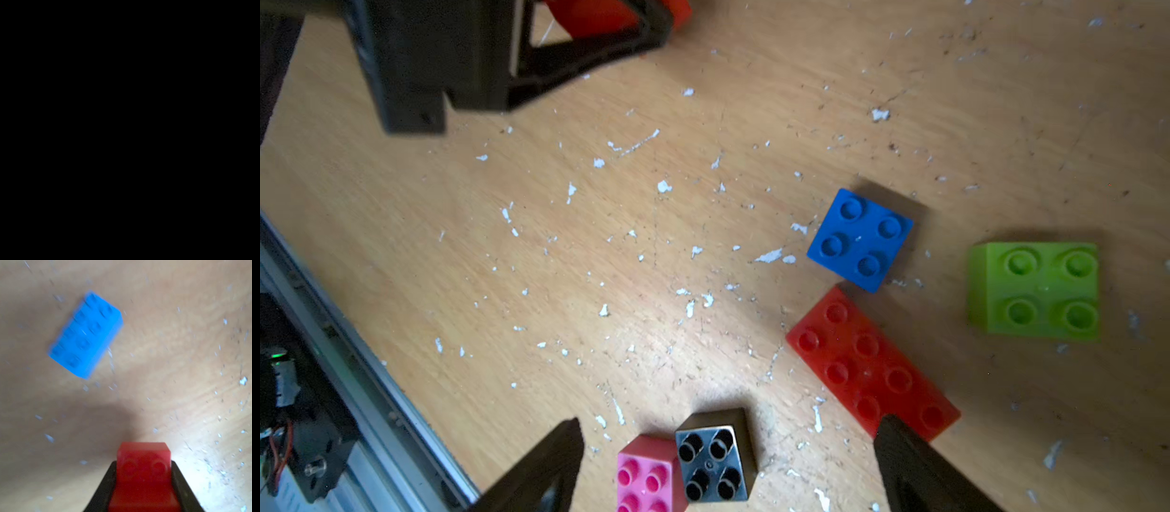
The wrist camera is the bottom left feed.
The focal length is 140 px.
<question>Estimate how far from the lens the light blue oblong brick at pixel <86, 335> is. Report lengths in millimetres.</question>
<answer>119 millimetres</answer>
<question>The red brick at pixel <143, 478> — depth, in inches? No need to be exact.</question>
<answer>3 inches</answer>
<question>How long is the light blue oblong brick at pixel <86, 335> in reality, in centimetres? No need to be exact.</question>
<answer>6 centimetres</answer>
